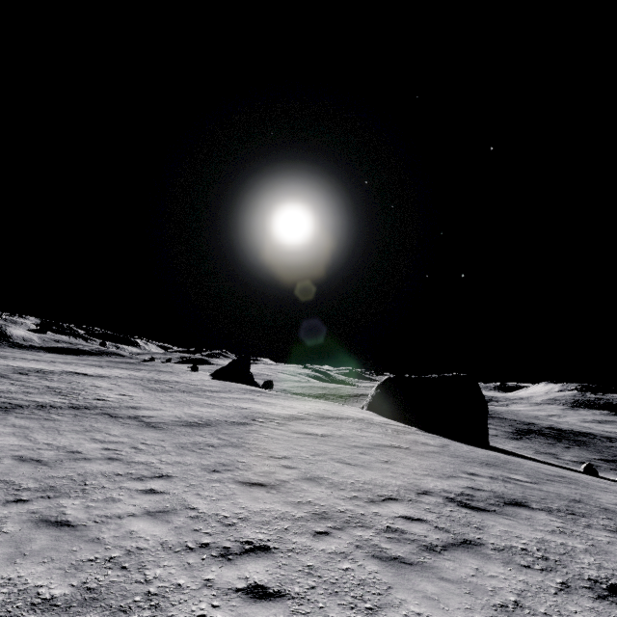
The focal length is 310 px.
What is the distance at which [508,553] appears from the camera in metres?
5.74

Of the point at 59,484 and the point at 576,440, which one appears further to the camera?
the point at 576,440

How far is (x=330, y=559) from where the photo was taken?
4.98 m

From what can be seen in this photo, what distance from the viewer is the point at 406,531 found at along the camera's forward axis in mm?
6223

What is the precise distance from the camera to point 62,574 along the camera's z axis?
407 cm

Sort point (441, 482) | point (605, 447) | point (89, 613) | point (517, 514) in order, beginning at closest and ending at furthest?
1. point (89, 613)
2. point (517, 514)
3. point (441, 482)
4. point (605, 447)

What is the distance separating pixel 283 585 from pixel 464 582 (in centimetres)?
279

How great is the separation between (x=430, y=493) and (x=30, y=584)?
8690 millimetres

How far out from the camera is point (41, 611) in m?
3.44

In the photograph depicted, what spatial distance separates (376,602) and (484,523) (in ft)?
14.4

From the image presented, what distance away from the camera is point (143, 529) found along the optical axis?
5.34m

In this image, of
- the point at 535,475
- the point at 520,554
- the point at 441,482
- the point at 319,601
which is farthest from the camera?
the point at 535,475

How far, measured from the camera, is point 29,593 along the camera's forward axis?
3688mm

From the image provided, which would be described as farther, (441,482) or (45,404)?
(45,404)

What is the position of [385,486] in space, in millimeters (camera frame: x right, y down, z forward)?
(2201, 5108, 8859)

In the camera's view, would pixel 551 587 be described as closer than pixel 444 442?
Yes

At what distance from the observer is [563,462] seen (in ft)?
140

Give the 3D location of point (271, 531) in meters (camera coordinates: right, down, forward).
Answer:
(-0.69, 4.12, 5.70)

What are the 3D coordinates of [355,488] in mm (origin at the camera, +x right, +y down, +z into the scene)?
(1279, 4917, 8438)

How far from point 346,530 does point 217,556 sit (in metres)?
2.54

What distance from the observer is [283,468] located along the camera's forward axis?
9.62 meters

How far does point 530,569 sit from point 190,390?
29.4 meters

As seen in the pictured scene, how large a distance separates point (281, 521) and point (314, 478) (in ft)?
9.62
